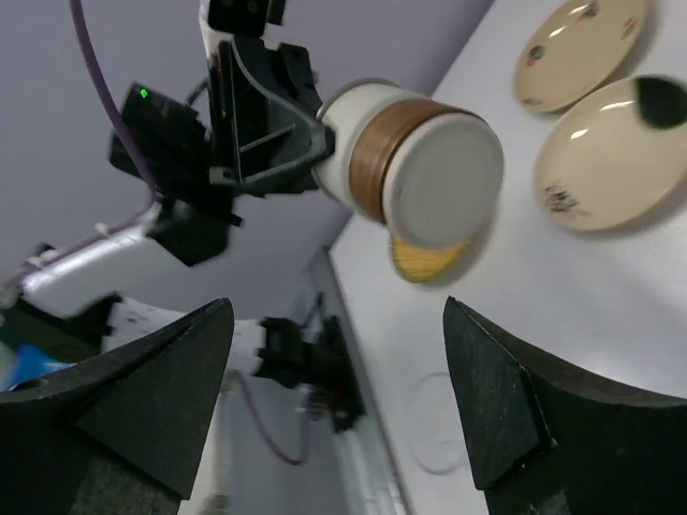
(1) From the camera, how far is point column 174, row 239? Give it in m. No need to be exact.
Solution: 0.39m
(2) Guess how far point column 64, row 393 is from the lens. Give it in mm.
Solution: 68mm
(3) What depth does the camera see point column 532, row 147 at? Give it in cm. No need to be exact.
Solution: 49cm
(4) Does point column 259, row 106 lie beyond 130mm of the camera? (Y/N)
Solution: Y
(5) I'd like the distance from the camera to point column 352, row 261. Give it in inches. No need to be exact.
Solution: 30in
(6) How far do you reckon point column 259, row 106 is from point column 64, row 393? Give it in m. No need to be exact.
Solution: 0.24m
